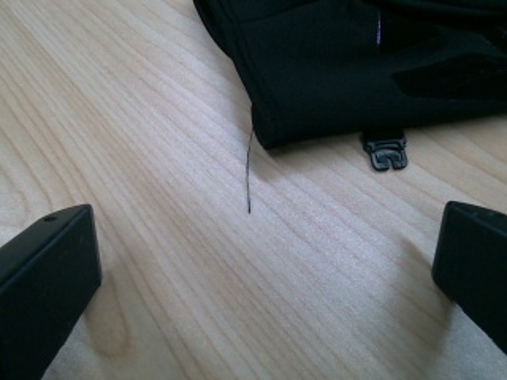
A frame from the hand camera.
Q1. 1.1 in wide hole, the small black clip pass or not
A1. Yep

Q2. Based on this photo, what's the distance between the small black clip near x=384, y=143 and the black cloth near x=352, y=65 in inches?
A2. Around 1.2 in, point to point.

Q3. Let me know the depth of the black cloth. [inches]
A3. Looks like 4.7 in.

Q4. I want to know how far the small black clip is from the camera. [inches]
A4. Depth: 4.5 in.

